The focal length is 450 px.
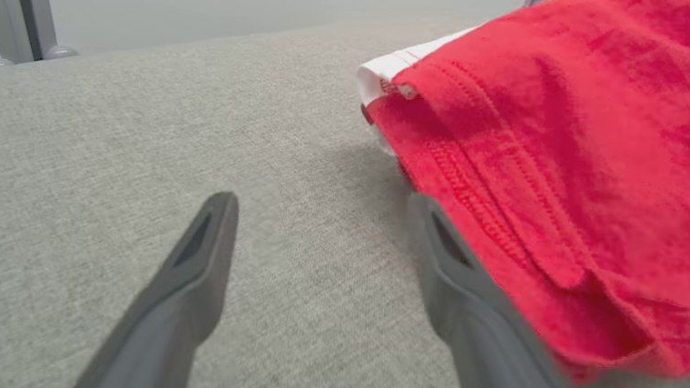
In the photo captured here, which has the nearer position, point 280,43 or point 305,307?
point 305,307

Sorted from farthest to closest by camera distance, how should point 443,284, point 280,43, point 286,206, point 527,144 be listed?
point 280,43
point 286,206
point 527,144
point 443,284

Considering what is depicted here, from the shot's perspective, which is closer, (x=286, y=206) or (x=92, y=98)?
(x=286, y=206)

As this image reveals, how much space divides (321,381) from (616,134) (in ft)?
0.417

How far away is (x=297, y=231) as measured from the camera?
172 mm

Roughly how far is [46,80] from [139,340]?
22.4 centimetres

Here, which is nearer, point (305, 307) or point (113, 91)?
point (305, 307)

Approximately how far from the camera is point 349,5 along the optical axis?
0.759 meters

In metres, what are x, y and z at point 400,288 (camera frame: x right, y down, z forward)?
(0.020, 0.033, 0.160)

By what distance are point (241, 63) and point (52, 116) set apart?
0.364 ft

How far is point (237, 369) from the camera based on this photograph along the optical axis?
5.04 inches

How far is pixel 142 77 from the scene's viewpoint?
0.804ft

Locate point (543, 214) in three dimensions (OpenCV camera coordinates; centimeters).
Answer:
(6.7, 0.7, 15.2)

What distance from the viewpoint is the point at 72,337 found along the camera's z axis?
126 mm

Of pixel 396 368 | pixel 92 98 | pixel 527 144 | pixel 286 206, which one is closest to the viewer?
pixel 396 368

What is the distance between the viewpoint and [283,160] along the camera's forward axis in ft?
0.667

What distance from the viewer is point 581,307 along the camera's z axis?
0.142m

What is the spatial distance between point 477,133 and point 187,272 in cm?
11.8

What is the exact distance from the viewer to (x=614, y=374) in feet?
0.506

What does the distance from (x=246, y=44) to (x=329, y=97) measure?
0.086m

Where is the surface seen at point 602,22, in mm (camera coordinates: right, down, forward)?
(102, -68, 174)

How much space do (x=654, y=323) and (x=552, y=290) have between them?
0.028 m

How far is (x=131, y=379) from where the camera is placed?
0.064 meters
